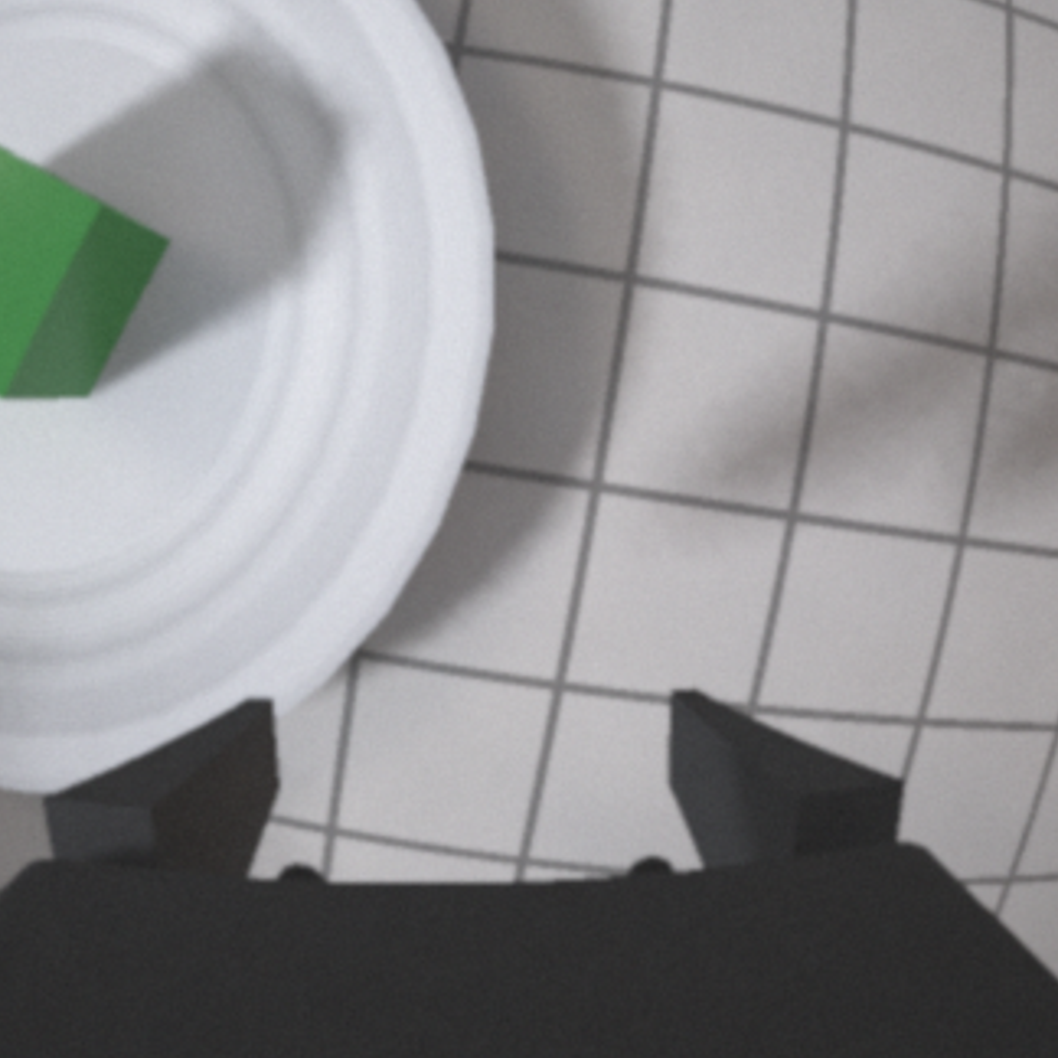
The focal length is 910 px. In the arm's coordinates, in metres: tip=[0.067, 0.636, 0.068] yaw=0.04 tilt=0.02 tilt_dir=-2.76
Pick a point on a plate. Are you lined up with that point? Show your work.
Plate: at (220, 383)
Where the gripper would land: (474, 654)
Offset right in the picture: about -0.056 m
Offset up in the picture: about 0.063 m
Picture right, in the arm's axes = (cos(yaw), sin(yaw)) = (cos(0.04), sin(0.04)) = (0.999, 0.040)
Picture up, in the arm's axes = (-sin(yaw), cos(yaw)) = (-0.040, 0.999)
Move = offset right * picture right + offset up * picture up = -0.056 * (0.999, 0.040) + 0.063 * (-0.040, 0.999) = (-0.058, 0.061) m
Target = tip + move = (0.067, 0.636) + (-0.058, 0.061) = (0.009, 0.697) m
Length of the move = sqrt((-0.058)^2 + 0.061^2) = 0.084 m
Lined up (within 0.02 m)? 0.084 >= 0.02, so no
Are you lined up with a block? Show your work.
Block: at (11, 272)
Where the gripper would land: (474, 654)
Offset right in the picture: about -0.087 m
Offset up in the picture: about 0.085 m
Picture right, in the arm's axes = (cos(yaw), sin(yaw)) = (cos(0.04), sin(0.04)) = (0.999, 0.040)
Picture up, in the arm's axes = (-sin(yaw), cos(yaw)) = (-0.040, 0.999)
Move = offset right * picture right + offset up * picture up = -0.087 * (0.999, 0.040) + 0.085 * (-0.040, 0.999) = (-0.090, 0.081) m
Target = tip + move = (0.067, 0.636) + (-0.090, 0.081) = (-0.023, 0.717) m
Length of the move = sqrt((-0.090)^2 + 0.081^2) = 0.121 m
Lined up (within 0.02 m)? 0.121 >= 0.02, so no
